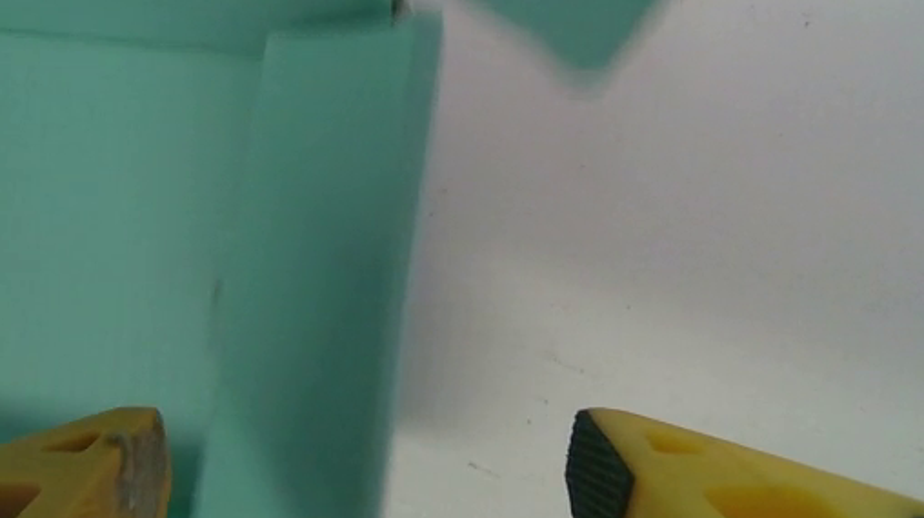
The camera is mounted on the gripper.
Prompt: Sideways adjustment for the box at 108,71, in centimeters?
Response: 7 centimeters to the left

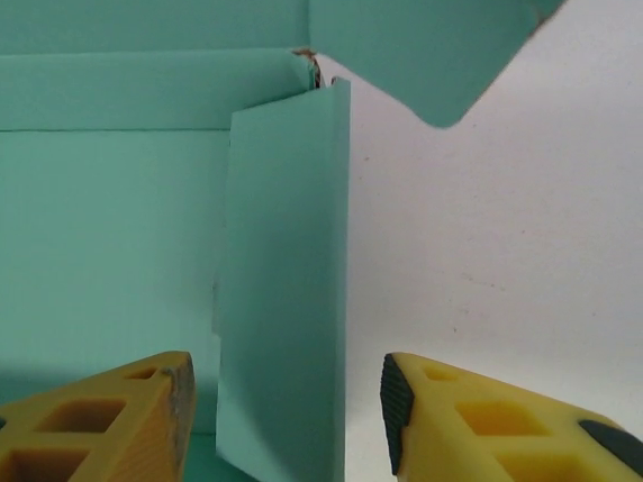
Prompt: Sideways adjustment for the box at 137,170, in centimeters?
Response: 5 centimeters to the left

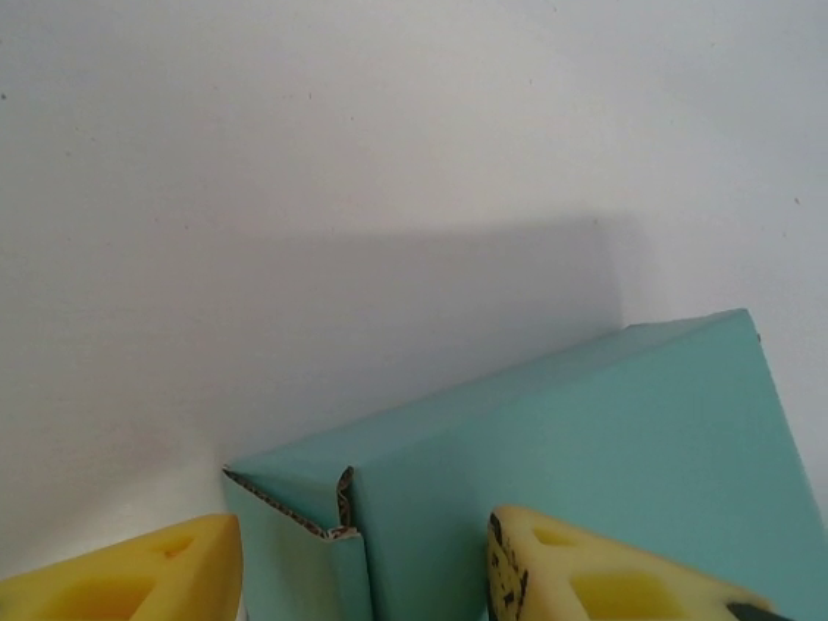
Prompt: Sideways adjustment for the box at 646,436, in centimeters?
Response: 6 centimeters to the right

